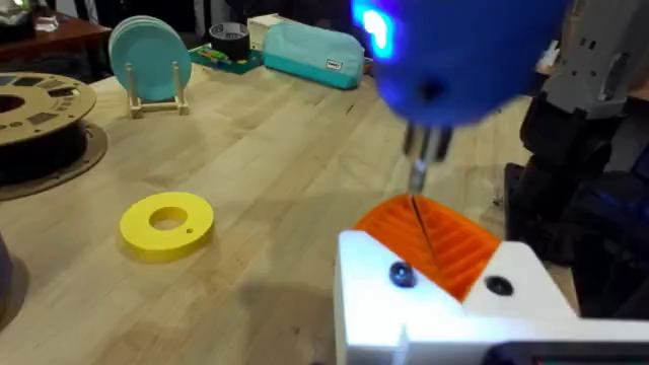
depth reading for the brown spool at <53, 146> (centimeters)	42.2
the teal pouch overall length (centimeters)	21.9
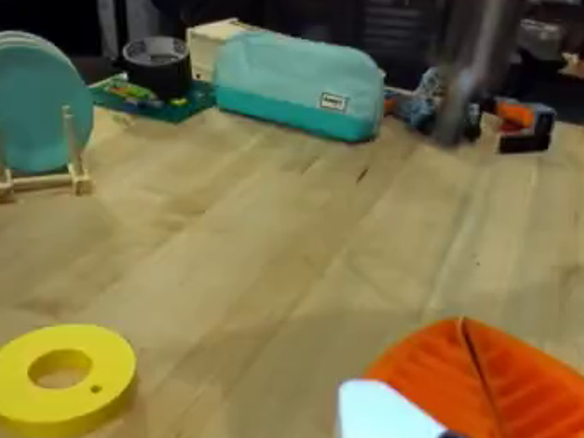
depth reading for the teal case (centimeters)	76.6
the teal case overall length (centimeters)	21.9
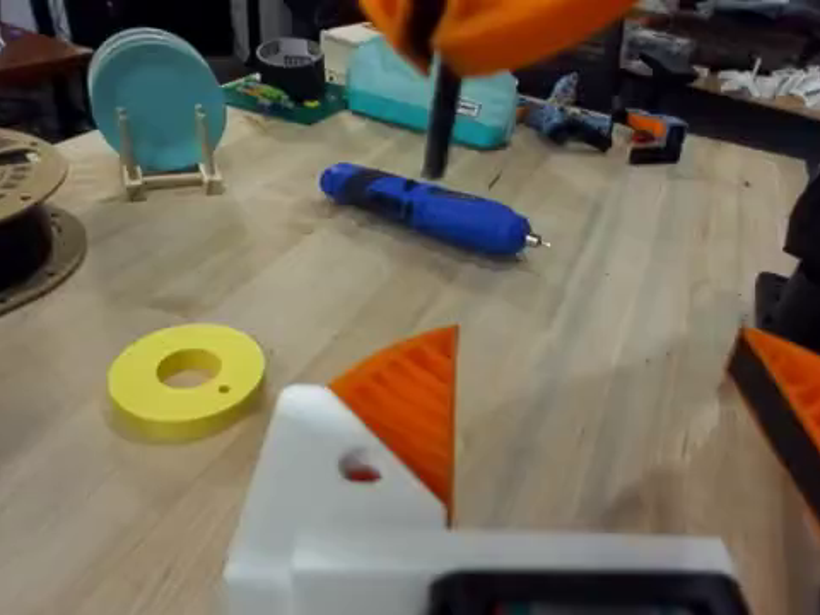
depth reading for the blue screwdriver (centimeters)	53.9
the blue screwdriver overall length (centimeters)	22.3
